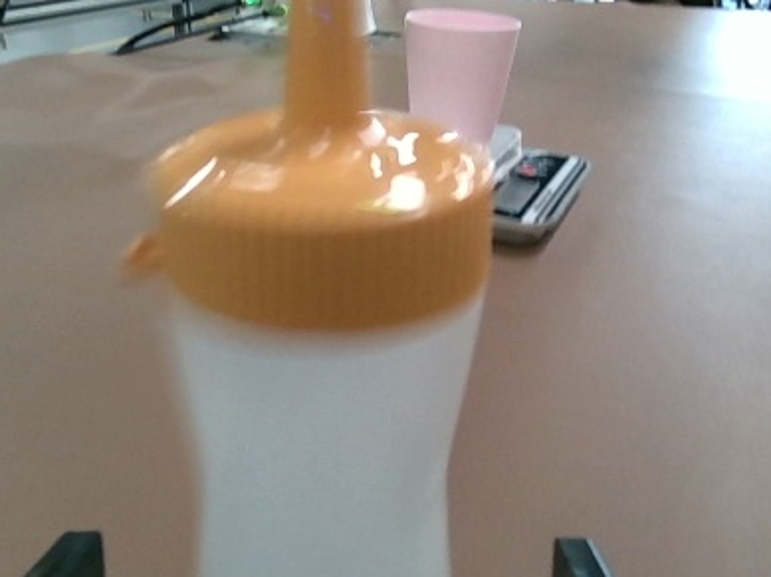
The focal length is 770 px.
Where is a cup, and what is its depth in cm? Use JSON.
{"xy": [462, 50], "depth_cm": 48.1}
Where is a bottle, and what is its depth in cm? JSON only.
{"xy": [322, 240], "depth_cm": 8.9}
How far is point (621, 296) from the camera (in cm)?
41.5
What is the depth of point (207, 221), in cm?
9.1
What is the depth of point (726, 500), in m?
0.28
